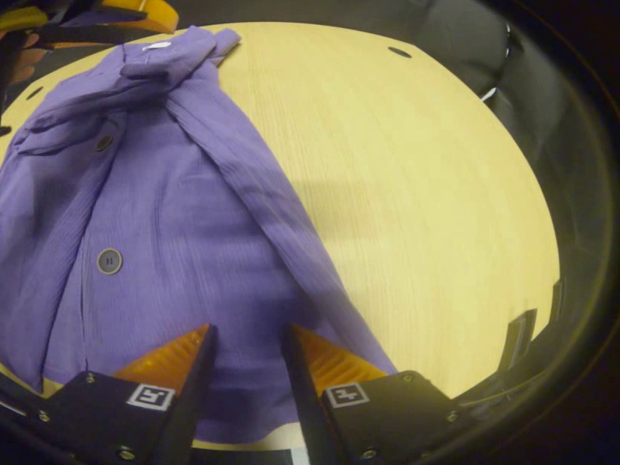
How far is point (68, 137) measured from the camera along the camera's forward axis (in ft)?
0.451

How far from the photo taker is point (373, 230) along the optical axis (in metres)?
0.181

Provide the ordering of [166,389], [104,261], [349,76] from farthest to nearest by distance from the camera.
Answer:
1. [349,76]
2. [104,261]
3. [166,389]

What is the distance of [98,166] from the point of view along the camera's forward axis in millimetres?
142

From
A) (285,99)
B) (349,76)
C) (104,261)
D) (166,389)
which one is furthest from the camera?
(349,76)

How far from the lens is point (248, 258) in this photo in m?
0.151

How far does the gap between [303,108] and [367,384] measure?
0.256m

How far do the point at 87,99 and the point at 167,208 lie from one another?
0.192m

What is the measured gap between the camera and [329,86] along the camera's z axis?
246 millimetres

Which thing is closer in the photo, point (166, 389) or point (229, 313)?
point (166, 389)

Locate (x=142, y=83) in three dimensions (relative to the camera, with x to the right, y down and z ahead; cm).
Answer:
(-15.3, -17.2, 15.3)

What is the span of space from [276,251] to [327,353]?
8.0 centimetres

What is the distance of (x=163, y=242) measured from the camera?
0.468 ft

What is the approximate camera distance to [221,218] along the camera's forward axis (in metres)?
0.156

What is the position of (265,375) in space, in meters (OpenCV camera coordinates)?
(-0.022, 0.103, 0.127)

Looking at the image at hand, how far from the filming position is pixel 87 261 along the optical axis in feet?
0.403

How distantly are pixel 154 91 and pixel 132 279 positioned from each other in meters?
0.202

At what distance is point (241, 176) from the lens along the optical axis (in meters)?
0.154

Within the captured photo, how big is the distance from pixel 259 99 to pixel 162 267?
8.30 inches

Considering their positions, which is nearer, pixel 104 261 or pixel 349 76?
pixel 104 261

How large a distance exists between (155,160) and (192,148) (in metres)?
0.034

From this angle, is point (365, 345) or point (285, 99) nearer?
point (365, 345)

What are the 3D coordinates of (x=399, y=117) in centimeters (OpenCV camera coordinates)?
(11.5, -14.8, 24.3)
